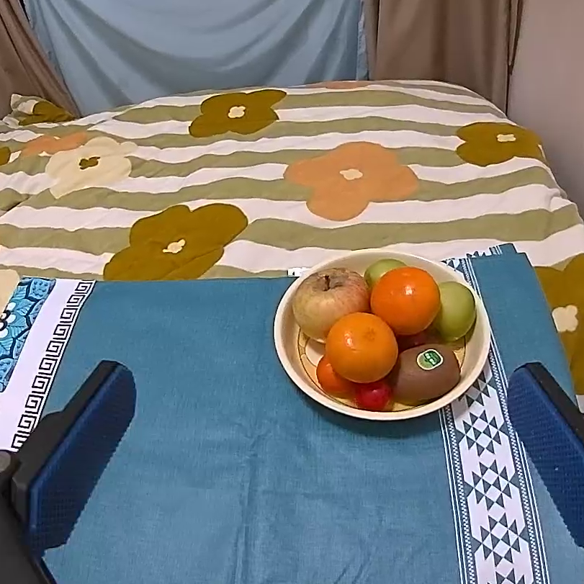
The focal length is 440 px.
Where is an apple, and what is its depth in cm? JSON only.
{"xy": [330, 302], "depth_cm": 38.1}
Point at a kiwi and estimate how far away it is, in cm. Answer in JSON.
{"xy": [426, 371], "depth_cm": 34.7}
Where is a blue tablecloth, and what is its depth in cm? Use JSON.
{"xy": [246, 456], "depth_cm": 33.9}
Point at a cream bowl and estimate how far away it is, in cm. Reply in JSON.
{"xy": [469, 374], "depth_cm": 34.9}
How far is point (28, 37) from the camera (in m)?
1.305
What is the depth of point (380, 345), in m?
0.336
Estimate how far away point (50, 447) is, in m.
0.069
